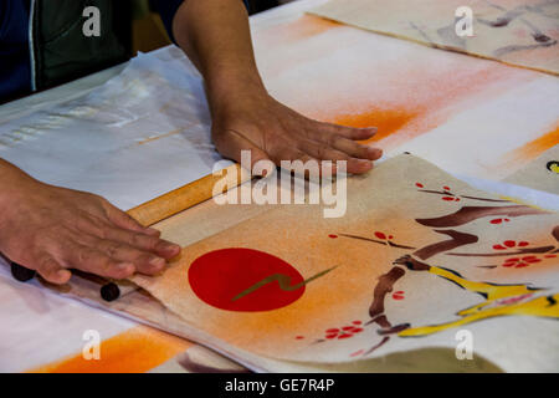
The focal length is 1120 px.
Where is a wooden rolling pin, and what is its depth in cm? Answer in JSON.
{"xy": [155, 215], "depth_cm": 112.1}
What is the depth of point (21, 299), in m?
1.02
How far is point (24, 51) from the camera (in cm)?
151.1
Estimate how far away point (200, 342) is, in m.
0.94
